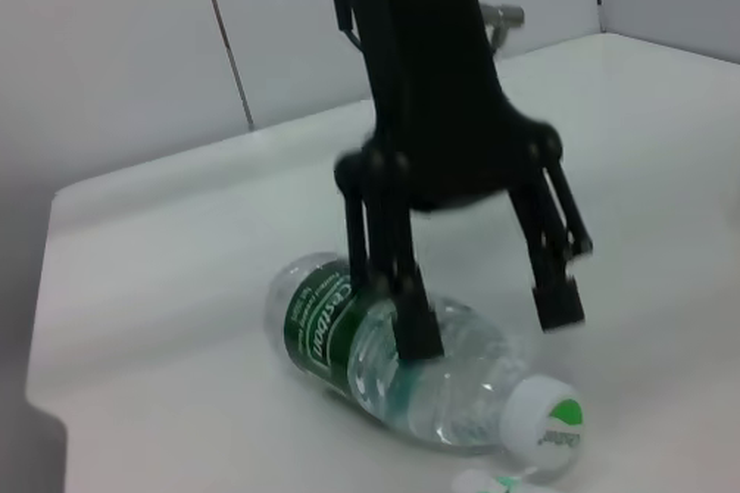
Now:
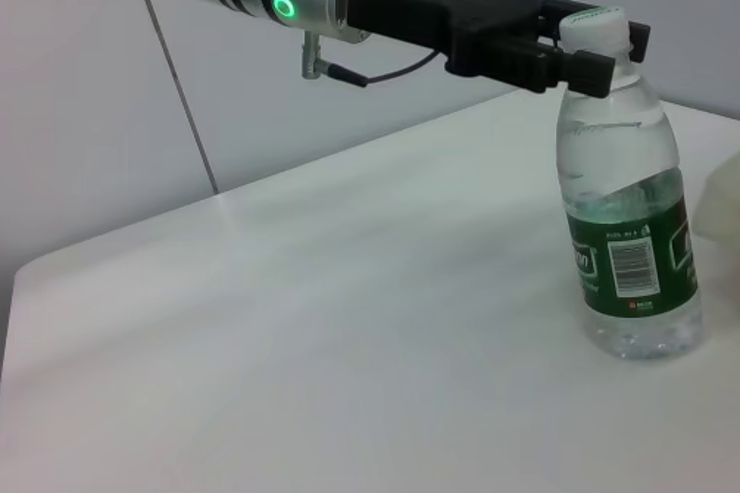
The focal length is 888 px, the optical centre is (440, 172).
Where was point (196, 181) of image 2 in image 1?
[231, 118]
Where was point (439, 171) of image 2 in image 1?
hidden
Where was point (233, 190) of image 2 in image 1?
[270, 127]
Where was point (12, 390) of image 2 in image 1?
[52, 302]
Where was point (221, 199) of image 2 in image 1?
[258, 136]
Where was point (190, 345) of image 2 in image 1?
[229, 266]
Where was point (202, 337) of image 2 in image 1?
[240, 260]
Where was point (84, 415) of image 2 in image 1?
[124, 326]
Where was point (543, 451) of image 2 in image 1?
[586, 371]
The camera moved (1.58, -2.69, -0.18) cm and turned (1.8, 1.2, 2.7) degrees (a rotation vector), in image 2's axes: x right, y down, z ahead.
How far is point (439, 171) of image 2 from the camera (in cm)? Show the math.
Match in image 1: hidden, so can't triangulate
Depth by eye: about 82.0 cm
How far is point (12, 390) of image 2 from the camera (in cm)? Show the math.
Match in image 1: (52, 302)
Lens distortion: small
Without the rotation = (52, 302) rotated by (-1.8, -1.2, -2.7) degrees = (35, 351)
Shift in y = 351 - 390 = -39 px
Pixels from centre = 351 - 172 = 179 px
Depth = (focal length * move down - pixels from centre * move ahead) / shift = (888 * (-2.69) - 179 * (-0.18)) / (-39) = (-2388.72 - (-32.22)) / (-39) = -2356.5 / (-39) = 60.4 cm
